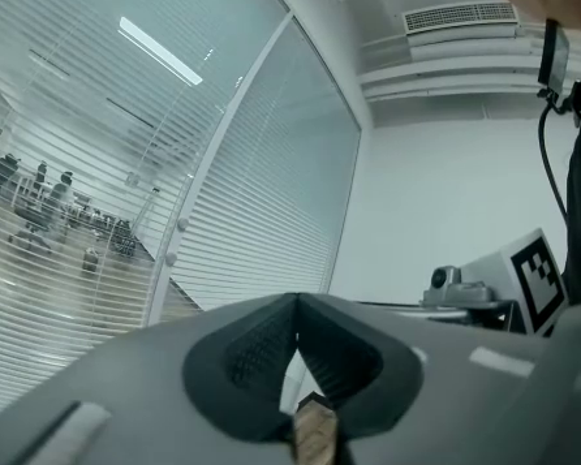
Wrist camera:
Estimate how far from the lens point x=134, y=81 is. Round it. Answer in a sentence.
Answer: Point x=134, y=81 sits about 0.33 m away.
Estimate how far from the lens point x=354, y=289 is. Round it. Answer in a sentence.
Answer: Point x=354, y=289 sits about 1.11 m away.
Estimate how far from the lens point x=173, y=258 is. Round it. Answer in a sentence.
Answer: Point x=173, y=258 sits about 0.50 m away.
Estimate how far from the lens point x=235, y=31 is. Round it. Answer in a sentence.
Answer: Point x=235, y=31 sits about 0.47 m away.
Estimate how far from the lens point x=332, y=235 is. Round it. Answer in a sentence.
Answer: Point x=332, y=235 sits about 1.15 m away.
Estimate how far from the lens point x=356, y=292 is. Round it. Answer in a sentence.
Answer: Point x=356, y=292 sits about 1.10 m away.
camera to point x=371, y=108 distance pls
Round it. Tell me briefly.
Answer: 1.42 m.
